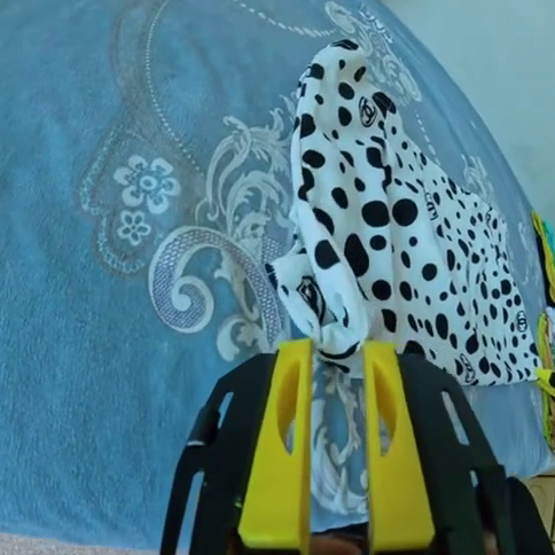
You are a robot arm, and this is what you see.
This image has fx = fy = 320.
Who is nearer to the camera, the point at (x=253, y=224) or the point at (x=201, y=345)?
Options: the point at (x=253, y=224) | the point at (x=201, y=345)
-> the point at (x=201, y=345)
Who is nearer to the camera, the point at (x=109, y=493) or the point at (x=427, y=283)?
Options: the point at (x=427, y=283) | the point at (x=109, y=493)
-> the point at (x=109, y=493)
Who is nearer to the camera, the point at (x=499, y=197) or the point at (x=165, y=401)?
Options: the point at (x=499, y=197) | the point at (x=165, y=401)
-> the point at (x=165, y=401)
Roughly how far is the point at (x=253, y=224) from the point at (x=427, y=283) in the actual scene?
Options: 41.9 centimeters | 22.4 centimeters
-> 22.4 centimeters
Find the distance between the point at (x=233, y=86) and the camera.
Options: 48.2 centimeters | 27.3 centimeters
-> 27.3 centimeters
